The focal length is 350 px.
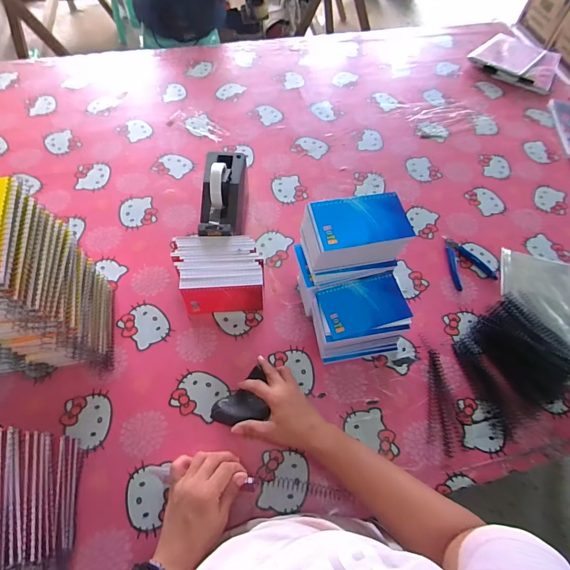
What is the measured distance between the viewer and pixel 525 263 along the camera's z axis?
0.677m

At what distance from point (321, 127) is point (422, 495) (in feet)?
2.610

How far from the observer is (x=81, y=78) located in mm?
949

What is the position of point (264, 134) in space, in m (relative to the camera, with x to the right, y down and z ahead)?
(-0.050, -0.366, 0.858)

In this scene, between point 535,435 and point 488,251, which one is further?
point 488,251

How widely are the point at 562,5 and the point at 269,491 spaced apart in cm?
257.7

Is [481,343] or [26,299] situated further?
[481,343]

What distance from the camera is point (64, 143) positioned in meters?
0.816

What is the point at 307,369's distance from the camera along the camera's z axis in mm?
583

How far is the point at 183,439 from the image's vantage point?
0.531 meters

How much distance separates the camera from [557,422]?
0.551m

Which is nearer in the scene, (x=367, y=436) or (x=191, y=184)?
(x=367, y=436)

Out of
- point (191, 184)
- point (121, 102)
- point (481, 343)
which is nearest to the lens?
point (481, 343)

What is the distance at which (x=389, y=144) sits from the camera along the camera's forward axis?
0.858m

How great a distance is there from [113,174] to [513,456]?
0.907 meters

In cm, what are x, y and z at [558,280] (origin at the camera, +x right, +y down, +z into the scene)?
(52.8, -0.9, 68.3)

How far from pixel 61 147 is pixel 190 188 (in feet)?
1.068

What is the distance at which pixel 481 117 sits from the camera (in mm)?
922

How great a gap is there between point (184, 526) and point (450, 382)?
438mm

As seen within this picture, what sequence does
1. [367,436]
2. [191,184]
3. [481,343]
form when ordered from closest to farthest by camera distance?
[367,436], [481,343], [191,184]

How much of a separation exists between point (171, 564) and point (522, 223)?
84.0cm

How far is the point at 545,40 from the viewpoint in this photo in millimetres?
1871

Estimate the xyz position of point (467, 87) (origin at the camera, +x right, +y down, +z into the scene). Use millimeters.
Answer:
(522, -565, 1014)
